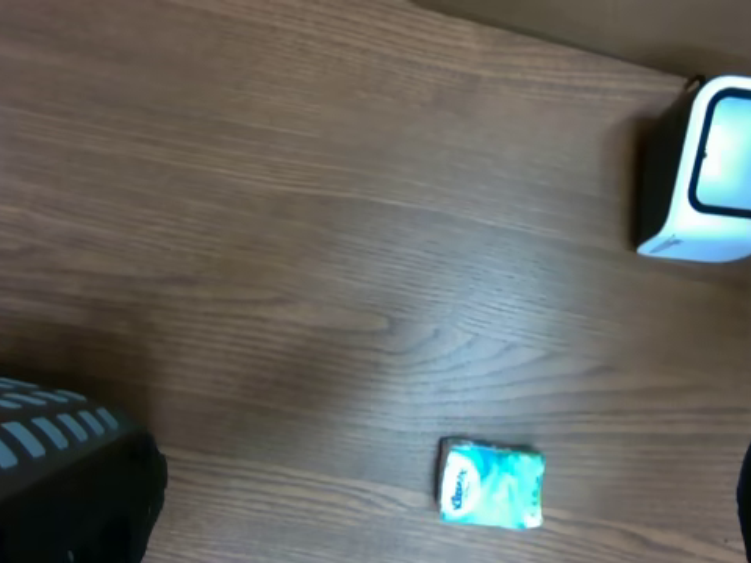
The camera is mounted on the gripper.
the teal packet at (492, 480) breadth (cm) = 7.7
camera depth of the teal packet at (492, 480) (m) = 0.363
